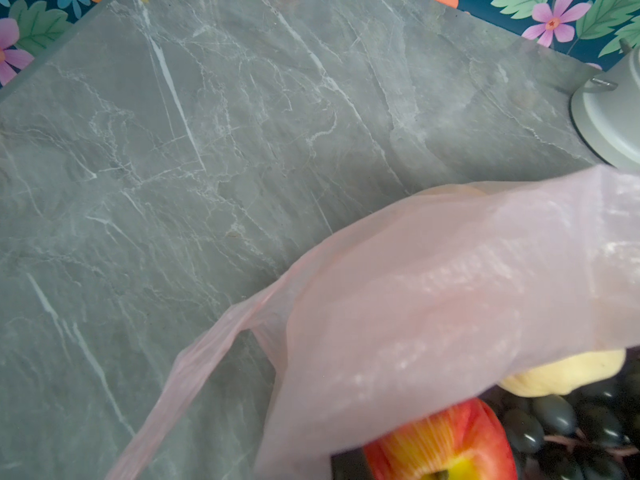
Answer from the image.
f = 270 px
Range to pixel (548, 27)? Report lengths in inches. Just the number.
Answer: 13.0
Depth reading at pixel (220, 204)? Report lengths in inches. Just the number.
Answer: 7.6
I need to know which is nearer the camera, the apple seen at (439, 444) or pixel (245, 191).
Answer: apple seen at (439, 444)
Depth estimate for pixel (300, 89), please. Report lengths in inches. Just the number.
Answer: 9.4
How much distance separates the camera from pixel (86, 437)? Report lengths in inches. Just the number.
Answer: 5.5
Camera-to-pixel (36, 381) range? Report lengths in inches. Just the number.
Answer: 5.7
